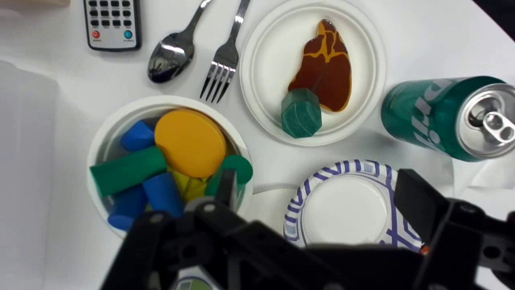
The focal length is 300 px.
How much distance lies between the blue block at column 136, row 141 and the white plate at column 281, row 34, point to point? In cm, please. -> 17.9 centimeters
How wide must the gripper open to fit around the green block at column 301, row 112? In cm, please. -> 3.7 centimeters
I'd like to know the width of the blue block at column 136, row 141. In cm, please. -> 3.0 centimeters
